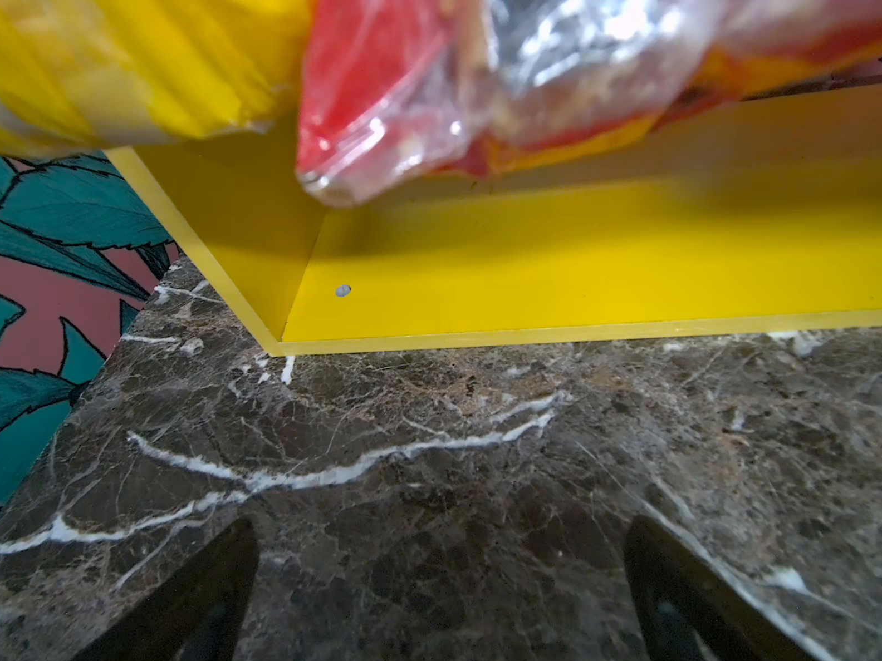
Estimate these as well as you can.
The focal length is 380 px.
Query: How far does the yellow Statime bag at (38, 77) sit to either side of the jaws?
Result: Estimate: 0.058 meters left.
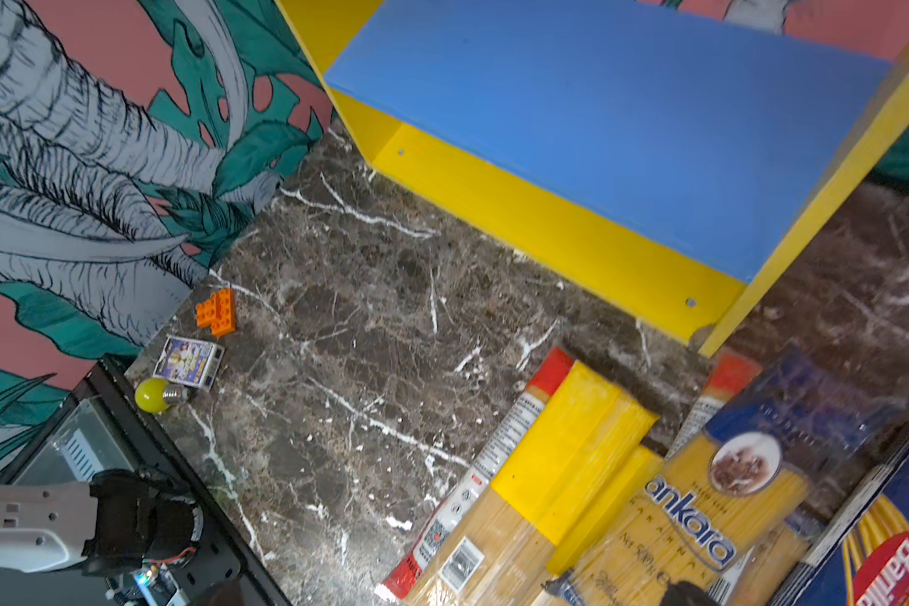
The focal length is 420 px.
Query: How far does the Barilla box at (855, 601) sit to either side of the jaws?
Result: Estimate: 0.300 meters right.
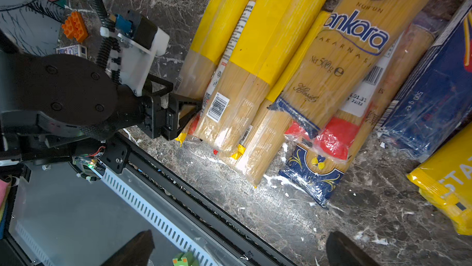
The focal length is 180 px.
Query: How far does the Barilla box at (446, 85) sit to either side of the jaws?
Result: Estimate: 0.236 meters right.
